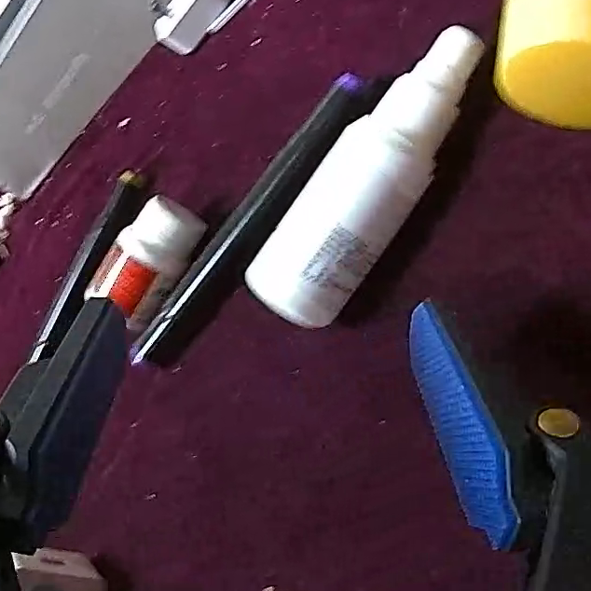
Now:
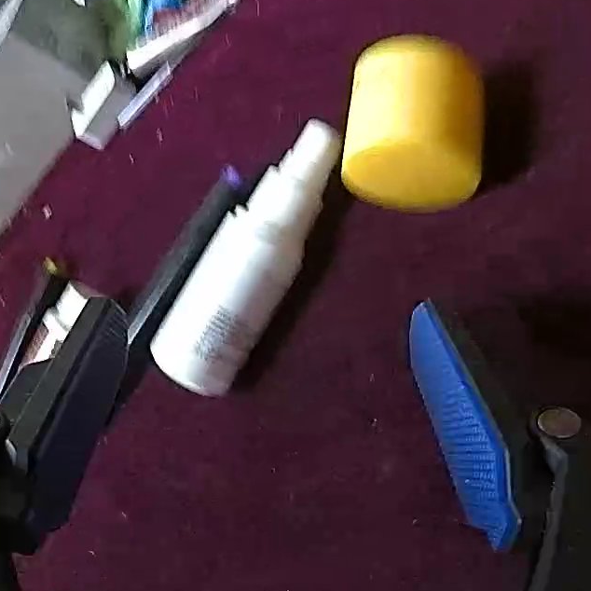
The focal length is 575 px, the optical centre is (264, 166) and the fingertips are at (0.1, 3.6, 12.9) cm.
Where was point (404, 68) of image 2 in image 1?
out of view
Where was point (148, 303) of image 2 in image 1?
[241, 224]
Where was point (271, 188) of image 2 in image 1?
[402, 94]
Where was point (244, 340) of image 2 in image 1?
[360, 265]
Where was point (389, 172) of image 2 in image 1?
[551, 78]
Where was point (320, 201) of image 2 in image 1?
[455, 112]
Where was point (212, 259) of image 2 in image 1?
[327, 171]
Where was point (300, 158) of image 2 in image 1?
[436, 62]
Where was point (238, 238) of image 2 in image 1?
[361, 148]
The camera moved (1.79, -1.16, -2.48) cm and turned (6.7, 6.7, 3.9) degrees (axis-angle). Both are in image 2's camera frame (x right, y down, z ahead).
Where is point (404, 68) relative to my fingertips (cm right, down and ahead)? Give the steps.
Match in image 1: out of view, so can't triangulate
Depth by eye ≈ 14.9 cm
Right of the camera = (x - centre x) * depth / focal length = (404 - 264) * 14.9 / 575 = 3.6 cm
Down from the camera = (y - centre y) * depth / focal length = (68 - 166) * 14.9 / 575 = -2.5 cm
From the fingertips = (right, down, depth) - fingertips = (3.6, -2.5, 14.9) - (0.1, 3.6, 12.9) = (3.5, -6.1, 2.0) cm
Would closing now pinch that exact spot? no
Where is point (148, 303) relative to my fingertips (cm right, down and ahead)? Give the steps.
Match in image 1: (241, 224)
Lens distortion: too large to triangulate
Depth by eye ≈ 23.2 cm
Right of the camera ≈ -4.8 cm
Down from the camera ≈ 5.7 cm
From the fingertips = (right, down, depth) - fingertips = (-4.8, 5.7, 23.2) - (0.1, 3.6, 12.9) = (-4.9, 2.1, 10.3) cm
Would closing now pinch that exact spot? no
